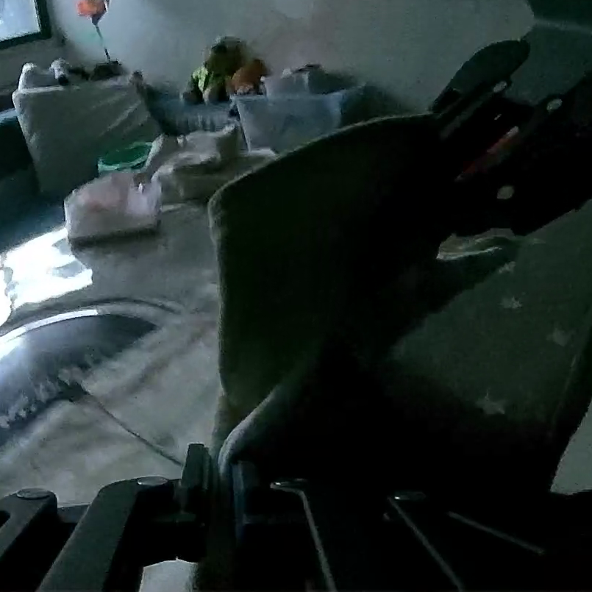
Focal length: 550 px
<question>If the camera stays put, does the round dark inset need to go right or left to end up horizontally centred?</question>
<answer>right</answer>
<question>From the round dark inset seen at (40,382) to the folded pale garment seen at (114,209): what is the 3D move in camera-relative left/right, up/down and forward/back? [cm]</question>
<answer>1.4 cm right, 19.5 cm up, 24.4 cm forward</answer>
